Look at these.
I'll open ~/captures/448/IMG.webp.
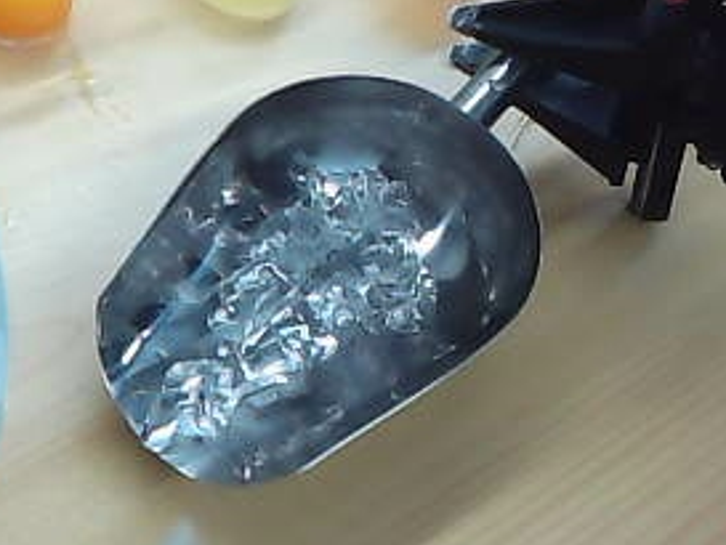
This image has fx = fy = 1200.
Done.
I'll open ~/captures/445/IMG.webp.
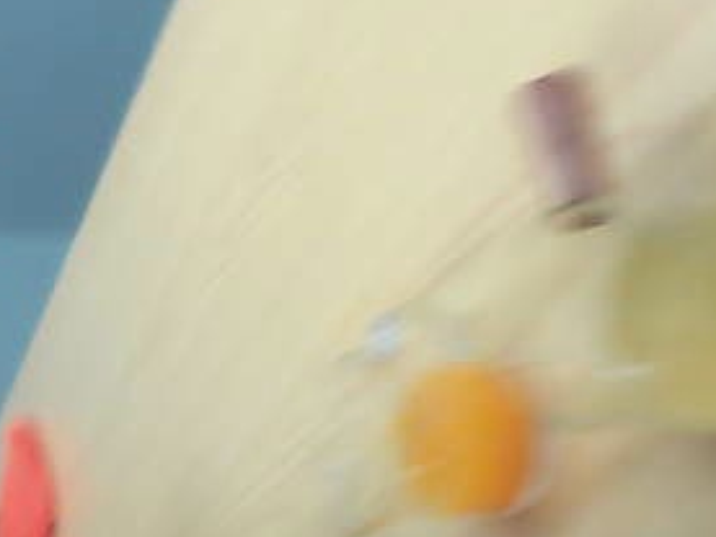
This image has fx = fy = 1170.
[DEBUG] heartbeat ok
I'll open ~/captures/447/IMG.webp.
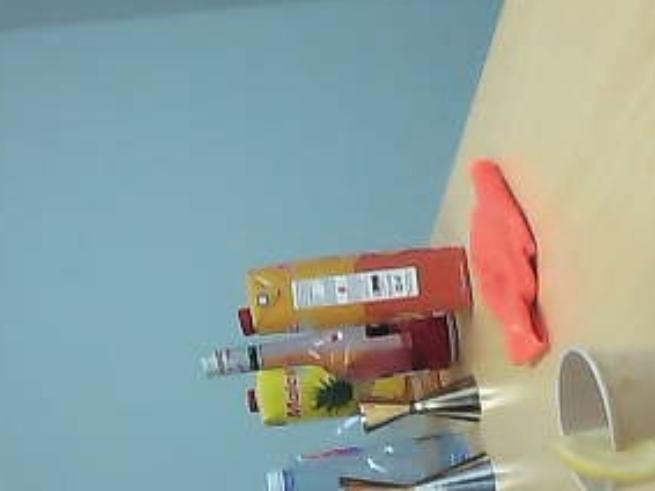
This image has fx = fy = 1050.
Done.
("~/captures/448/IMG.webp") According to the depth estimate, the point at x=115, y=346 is 39.3 centimeters from the camera.
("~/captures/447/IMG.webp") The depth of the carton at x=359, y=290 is 109.2 centimeters.
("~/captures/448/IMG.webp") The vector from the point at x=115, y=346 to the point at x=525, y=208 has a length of 15.7 centimeters.
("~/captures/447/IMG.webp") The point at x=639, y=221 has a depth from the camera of 63.6 centimeters.
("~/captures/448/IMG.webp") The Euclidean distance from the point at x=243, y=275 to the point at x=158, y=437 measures 6.8 centimeters.
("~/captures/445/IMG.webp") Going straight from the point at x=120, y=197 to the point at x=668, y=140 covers 57.7 centimeters.
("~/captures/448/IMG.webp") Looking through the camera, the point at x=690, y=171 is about 58.2 centimeters away.
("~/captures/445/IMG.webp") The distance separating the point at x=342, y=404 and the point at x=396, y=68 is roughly 15.4 centimeters.
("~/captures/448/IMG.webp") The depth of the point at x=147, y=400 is 38.7 centimeters.
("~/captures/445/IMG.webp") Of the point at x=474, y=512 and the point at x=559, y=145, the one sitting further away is the point at x=474, y=512.
